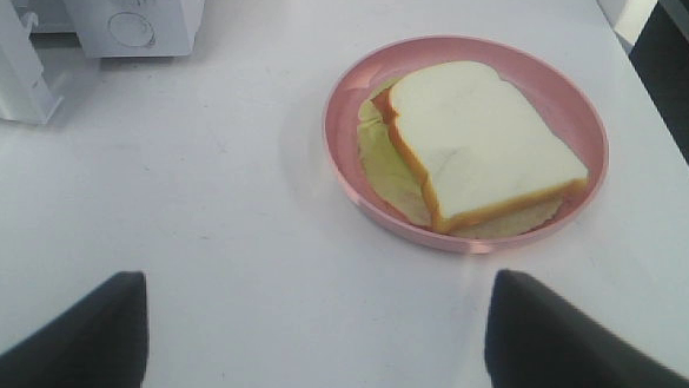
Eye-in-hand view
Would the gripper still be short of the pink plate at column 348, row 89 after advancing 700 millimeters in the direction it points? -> no
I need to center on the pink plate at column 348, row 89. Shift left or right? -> right
